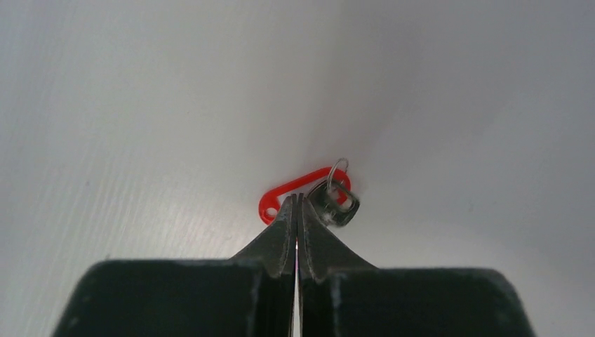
Input: Give the depth of the spot at <232, 203> relative to the camera. I need it in cm.
Output: 15.7
Input: camera to the spot at <104, 121> distance pls
I need it in cm.
Output: 14.4
Input: Estimate depth: the spot at <536, 20>. I need it in cm.
Output: 13.8
Input: how far away is the spot at <480, 206> from the camera in this shot
I need it in cm.
Output: 16.2
